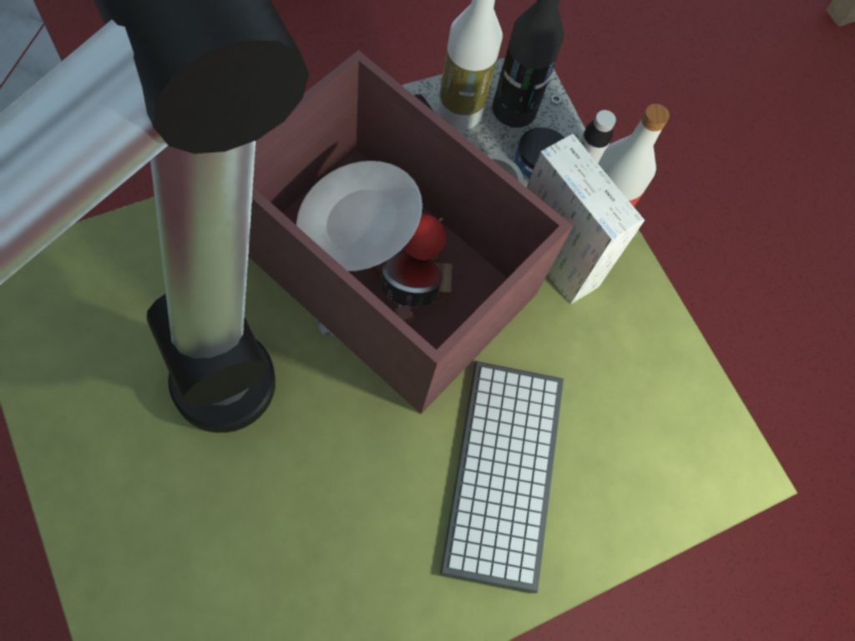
The box at (x=588, y=214) is how far from the camera (centimeters)? 111 centimeters
Is the cube at (x=405, y=314) less than 200 centimeters out from the lens? Write 1 for yes and 0 for no. 1
the depth at the bottle at (x=599, y=133) (centimeters)? 129 centimeters
hey which is further back, the keyboard at (x=503, y=478) or the surface at (x=821, y=153) the surface at (x=821, y=153)
